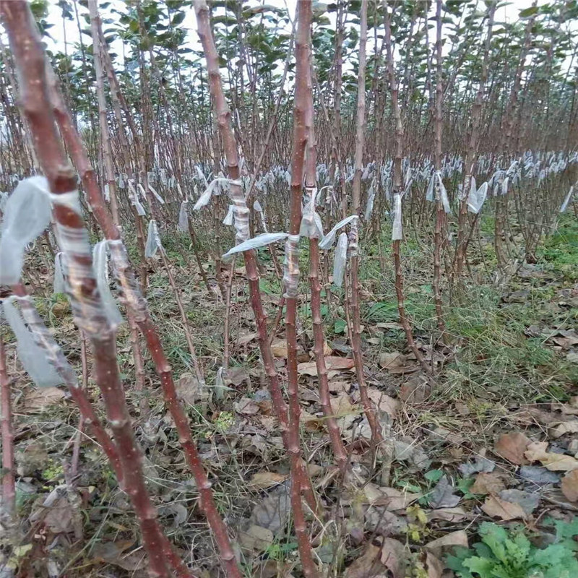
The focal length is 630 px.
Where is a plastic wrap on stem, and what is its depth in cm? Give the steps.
Pixel: (126, 281)
Endpoints: (112, 240), (141, 321)
Apparent size = sqrt((141 - 112)^2 + (321 - 240)^2) = 86 px
Physical size: about 10.0 cm
Depth = focal length * physical size / apparent size = 630 * 10.0 / 86 = 73.3 cm
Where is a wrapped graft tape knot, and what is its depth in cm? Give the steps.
Pixel: (291, 266)
Endpoints: (290, 298), (292, 235)
Apparent size = sqrt((292 - 290)^2 + (298 - 235)^2) = 63 px
Physical size: about 8.2 cm
Depth = focal length * physical size / apparent size = 630 * 8.2 / 63 = 82.0 cm
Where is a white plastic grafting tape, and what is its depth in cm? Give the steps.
Pixel: (105, 283)
Endpoints: (97, 243), (114, 328)
Apparent size = sqrt((114 - 97)^2 + (328 - 243)^2) = 87 px
Physical size: about 9.7 cm
Depth = focal length * physical size / apparent size = 630 * 9.7 / 87 = 70.2 cm
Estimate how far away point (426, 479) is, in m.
1.187
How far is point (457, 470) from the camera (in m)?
1.210
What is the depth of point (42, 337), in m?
0.748
